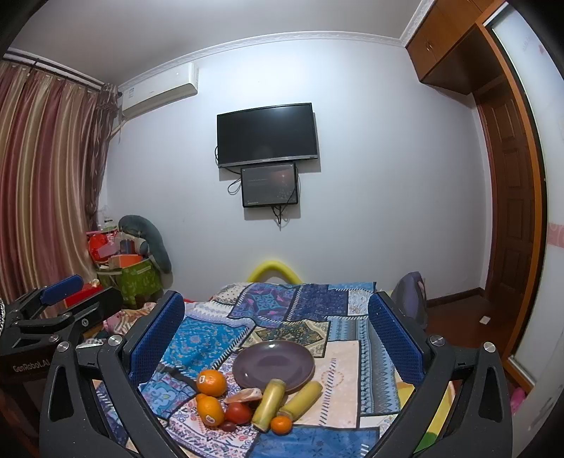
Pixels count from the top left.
Check whether the camera can see an empty purple plate.
Answer:
yes
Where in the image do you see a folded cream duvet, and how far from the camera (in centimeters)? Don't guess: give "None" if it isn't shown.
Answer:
None
Camera distance of the red tomato-like fruit at (238, 412)? (in centimeters) A rough figure will do. Don't guess: give "None" if it isn't shown.
Answer:
The camera is 29 cm from the red tomato-like fruit at (238, 412).
